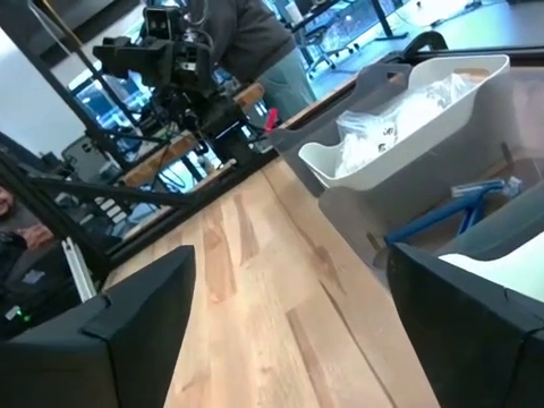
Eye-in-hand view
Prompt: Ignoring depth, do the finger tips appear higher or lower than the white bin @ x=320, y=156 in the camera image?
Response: Lower

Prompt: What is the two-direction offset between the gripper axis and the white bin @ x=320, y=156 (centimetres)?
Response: Right 5.6 centimetres; down 4.9 centimetres

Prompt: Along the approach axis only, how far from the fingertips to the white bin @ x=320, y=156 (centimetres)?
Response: 34.1 centimetres

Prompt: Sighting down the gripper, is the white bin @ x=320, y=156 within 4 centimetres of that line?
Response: No

